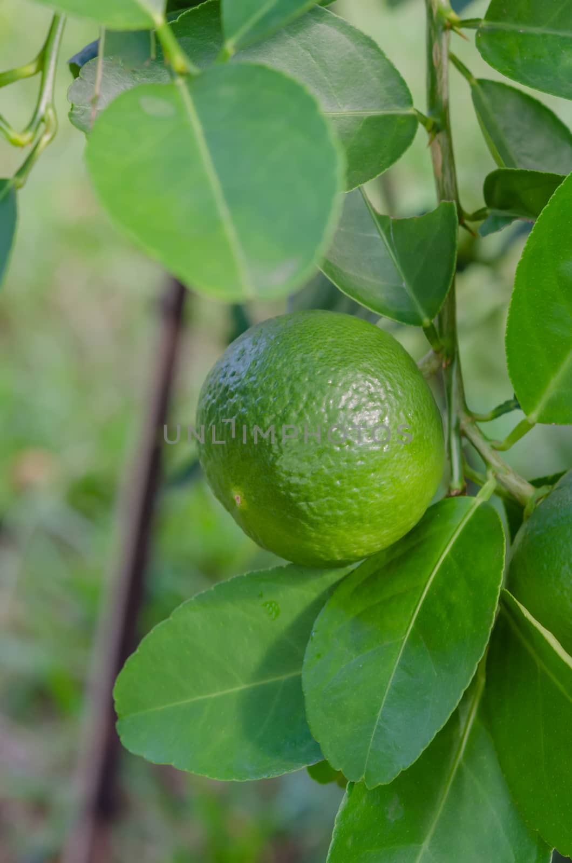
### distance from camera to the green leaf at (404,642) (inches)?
9.0

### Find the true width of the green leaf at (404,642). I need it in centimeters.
3.1

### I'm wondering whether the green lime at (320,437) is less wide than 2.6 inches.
yes

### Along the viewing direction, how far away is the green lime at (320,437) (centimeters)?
23.4

